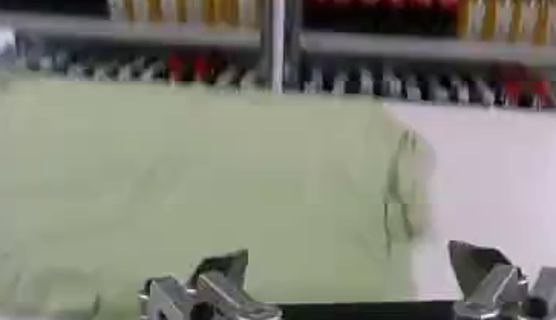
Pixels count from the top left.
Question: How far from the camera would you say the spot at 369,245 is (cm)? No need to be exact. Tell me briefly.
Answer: That's 36cm.

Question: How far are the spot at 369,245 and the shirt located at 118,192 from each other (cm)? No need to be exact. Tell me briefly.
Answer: Close to 20cm.

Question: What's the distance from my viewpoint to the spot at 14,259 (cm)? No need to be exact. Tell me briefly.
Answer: Looks like 35cm.

